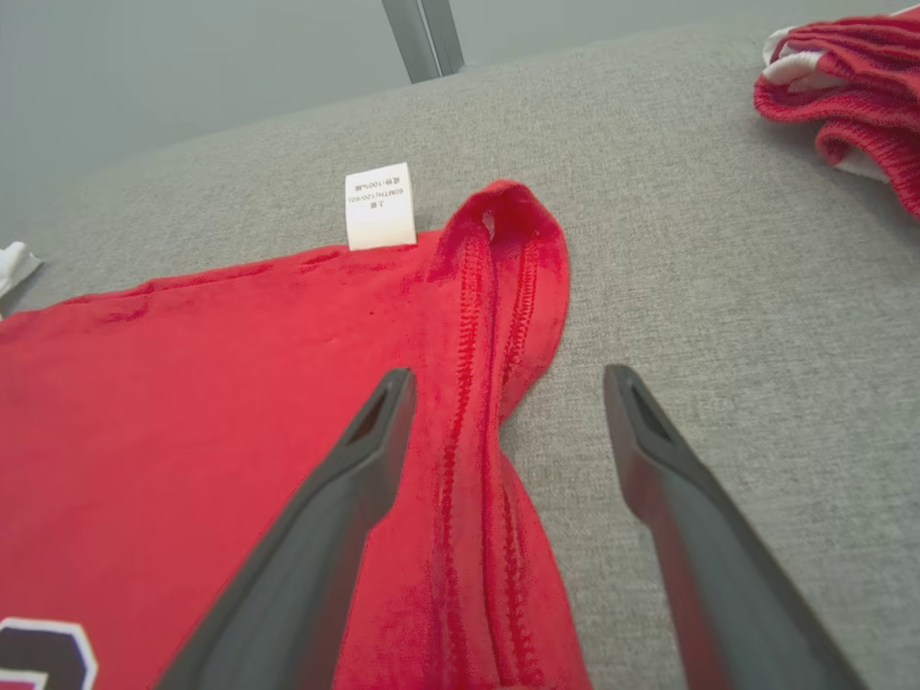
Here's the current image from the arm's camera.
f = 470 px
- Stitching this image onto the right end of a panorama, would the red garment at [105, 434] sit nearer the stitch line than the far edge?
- yes
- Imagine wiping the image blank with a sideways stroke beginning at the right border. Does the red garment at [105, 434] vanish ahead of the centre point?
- no
